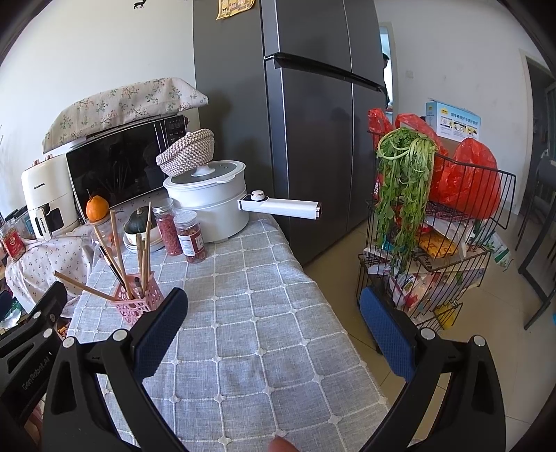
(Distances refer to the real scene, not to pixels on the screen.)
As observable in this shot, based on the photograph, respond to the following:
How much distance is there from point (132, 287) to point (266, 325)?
0.853ft

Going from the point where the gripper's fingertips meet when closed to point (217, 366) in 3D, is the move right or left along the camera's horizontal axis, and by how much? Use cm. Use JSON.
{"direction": "left", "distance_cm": 9.0}

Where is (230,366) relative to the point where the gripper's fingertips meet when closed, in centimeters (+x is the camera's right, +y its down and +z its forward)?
(-6.8, 17.6, 14.9)

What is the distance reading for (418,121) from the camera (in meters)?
0.282

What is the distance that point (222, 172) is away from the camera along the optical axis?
0.548 meters

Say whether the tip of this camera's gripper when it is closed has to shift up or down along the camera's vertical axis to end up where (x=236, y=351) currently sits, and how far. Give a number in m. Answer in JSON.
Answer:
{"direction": "down", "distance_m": 0.161}

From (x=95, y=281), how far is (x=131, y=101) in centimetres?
56.3

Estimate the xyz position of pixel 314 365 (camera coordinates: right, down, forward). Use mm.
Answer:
(60, 203, 270)

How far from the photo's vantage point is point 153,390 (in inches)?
8.92

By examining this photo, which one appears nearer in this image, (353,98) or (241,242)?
(241,242)

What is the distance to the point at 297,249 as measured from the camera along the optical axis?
0.817 meters

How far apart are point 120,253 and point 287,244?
40.4cm

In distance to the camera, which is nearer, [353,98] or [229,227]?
[229,227]

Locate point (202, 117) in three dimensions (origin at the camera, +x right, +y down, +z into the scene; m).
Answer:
(-0.357, -0.560, 0.921)

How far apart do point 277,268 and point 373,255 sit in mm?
294

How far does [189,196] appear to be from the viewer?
49.1 cm

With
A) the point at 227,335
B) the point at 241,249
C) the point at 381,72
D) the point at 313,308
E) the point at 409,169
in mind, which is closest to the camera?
the point at 409,169

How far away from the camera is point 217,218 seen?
533 millimetres

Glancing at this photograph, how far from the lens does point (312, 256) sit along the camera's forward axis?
917 mm

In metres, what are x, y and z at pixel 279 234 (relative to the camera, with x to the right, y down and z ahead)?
(0.015, 0.013, 0.598)

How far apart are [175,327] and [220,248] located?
476 mm

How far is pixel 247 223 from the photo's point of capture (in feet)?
2.129

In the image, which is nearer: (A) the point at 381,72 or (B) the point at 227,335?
(B) the point at 227,335

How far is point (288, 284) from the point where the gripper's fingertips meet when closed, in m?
0.313

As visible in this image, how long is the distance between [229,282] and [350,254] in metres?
0.712

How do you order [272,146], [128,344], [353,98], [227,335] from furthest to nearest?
[353,98] > [272,146] > [227,335] > [128,344]

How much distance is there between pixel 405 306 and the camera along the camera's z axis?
1.288 feet
